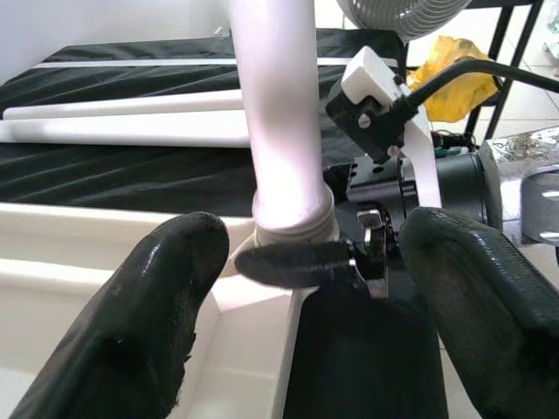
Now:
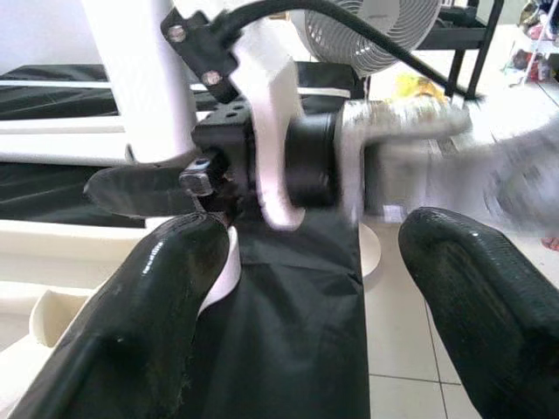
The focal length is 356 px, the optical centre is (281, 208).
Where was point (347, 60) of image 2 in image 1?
[389, 25]
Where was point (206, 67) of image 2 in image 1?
moved
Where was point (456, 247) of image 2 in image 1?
on the gripper
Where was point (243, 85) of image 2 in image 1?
moved
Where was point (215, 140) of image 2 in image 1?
moved
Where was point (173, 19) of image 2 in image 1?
moved
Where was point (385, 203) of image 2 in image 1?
moved
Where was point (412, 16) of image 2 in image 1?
out of view
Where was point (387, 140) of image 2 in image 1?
moved
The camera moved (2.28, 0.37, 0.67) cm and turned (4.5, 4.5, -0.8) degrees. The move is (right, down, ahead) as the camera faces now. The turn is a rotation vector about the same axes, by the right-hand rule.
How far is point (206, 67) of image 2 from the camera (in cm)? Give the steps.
Same point in image 1: it moved, so can't triangulate
Estimated depth ≈ 13.3 cm
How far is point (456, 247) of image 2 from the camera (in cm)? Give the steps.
Same point in image 1: it moves with the camera, so can't triangulate
Estimated depth ≈ 7.4 cm
